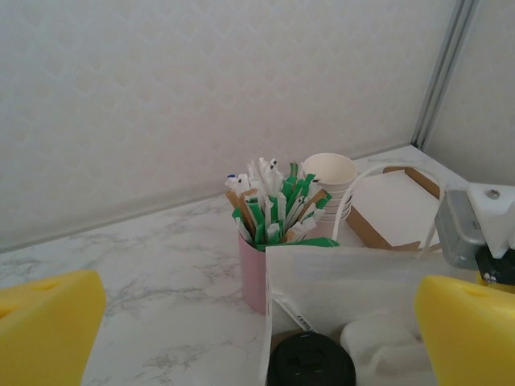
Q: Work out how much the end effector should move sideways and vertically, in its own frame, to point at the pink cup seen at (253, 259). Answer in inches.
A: left by 0.4 inches, then down by 8.8 inches
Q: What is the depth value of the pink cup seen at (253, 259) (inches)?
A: 17.3 inches
